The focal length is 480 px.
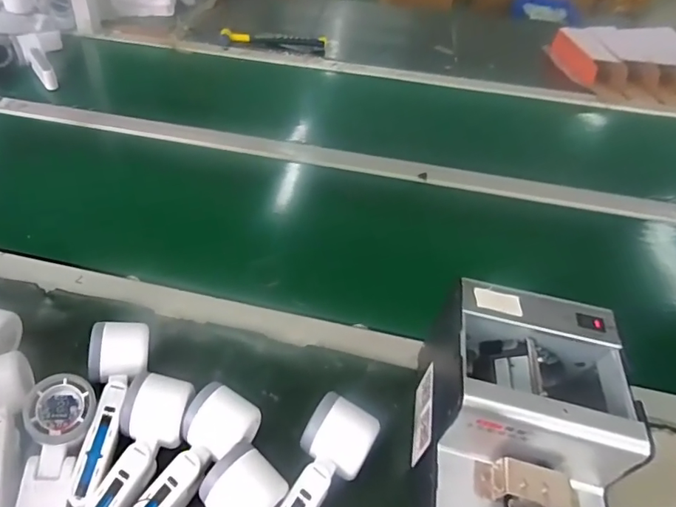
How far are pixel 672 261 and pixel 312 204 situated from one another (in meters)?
0.634

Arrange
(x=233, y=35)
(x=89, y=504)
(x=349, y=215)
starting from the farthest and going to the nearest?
1. (x=233, y=35)
2. (x=349, y=215)
3. (x=89, y=504)

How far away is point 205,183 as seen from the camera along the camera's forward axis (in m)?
1.448

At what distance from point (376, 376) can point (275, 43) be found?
82.0cm

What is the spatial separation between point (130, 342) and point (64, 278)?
16.9 cm

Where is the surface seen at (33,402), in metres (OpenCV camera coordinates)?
(-0.265, 0.129, 0.389)

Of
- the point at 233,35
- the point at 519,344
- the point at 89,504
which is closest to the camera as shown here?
the point at 89,504

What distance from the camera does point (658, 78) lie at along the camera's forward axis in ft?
3.550

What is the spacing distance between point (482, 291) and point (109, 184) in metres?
1.203

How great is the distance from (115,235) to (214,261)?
325 mm

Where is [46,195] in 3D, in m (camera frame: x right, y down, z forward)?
(-0.790, -0.156, 1.186)

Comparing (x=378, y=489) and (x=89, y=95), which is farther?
(x=89, y=95)

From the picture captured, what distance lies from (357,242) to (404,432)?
19.92 inches

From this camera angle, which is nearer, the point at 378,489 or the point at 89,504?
the point at 89,504

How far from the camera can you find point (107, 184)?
1309 mm

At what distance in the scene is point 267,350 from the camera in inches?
20.35

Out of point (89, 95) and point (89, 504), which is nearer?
point (89, 504)

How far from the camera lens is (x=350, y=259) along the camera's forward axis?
0.966m

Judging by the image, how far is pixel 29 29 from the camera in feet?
3.030

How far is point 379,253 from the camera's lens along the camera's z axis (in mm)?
933

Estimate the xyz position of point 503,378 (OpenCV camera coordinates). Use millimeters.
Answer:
(125, 97, 414)

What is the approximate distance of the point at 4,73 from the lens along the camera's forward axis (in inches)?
34.38

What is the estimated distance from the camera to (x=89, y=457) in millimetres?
390
